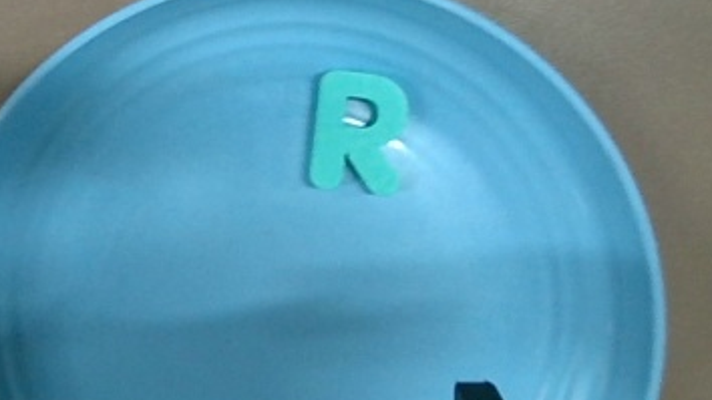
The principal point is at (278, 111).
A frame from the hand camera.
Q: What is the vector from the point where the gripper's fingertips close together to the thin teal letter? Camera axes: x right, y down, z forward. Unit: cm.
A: 2.9, -5.2, 5.1
